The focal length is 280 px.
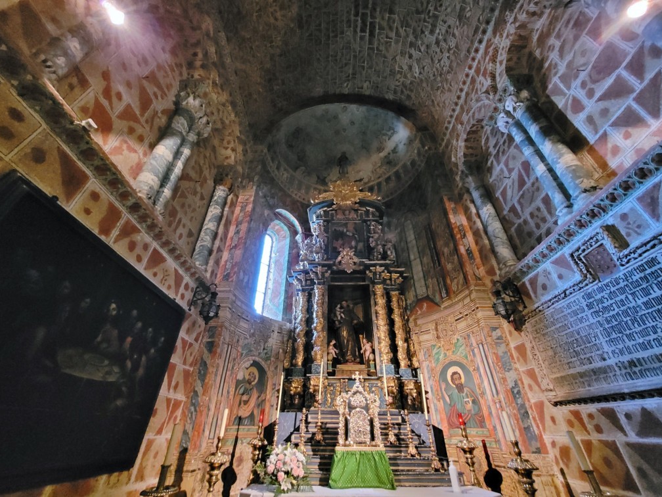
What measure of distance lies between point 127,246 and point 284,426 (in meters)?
4.62

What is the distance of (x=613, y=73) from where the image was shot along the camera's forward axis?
4.86m

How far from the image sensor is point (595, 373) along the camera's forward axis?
463cm

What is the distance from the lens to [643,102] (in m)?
4.41

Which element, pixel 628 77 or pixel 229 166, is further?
pixel 229 166

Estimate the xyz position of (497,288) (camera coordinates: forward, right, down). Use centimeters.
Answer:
(683, 402, 96)

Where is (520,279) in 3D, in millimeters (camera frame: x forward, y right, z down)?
(6492, 4342, 713)

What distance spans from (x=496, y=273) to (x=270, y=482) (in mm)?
6733

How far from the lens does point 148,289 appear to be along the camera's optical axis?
467 centimetres

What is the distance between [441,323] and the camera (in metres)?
8.58

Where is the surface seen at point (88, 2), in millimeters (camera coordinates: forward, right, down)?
(4171, -3572, -3613)

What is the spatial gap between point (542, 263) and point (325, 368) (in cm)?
538

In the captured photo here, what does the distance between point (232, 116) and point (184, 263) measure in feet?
18.3

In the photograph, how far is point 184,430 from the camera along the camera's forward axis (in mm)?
5599

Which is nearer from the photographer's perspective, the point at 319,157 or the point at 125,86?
the point at 125,86

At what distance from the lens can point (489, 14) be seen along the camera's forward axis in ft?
24.2

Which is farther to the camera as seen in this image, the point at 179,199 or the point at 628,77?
the point at 179,199

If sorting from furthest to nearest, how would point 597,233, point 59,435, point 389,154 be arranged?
1. point 389,154
2. point 597,233
3. point 59,435

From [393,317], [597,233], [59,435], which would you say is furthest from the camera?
[393,317]

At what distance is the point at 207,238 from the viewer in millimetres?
7403

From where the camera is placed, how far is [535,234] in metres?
6.52

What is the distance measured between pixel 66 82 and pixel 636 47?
8574 millimetres

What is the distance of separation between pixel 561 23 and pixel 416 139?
6219 mm
